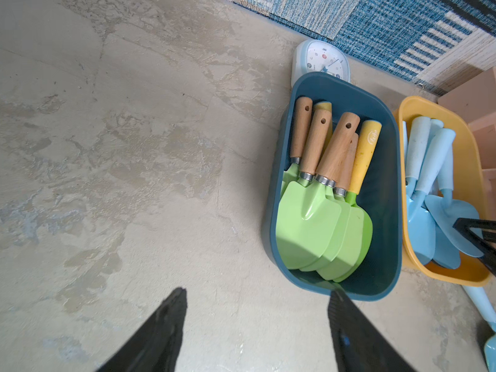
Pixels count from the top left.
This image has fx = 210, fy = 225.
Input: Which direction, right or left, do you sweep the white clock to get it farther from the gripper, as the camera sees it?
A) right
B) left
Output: A) right
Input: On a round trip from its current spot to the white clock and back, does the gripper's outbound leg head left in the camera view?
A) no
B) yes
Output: A) no
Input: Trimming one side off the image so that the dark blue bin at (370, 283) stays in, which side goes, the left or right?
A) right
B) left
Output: B) left
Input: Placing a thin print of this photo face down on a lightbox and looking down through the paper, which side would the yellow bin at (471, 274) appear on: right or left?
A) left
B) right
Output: A) left
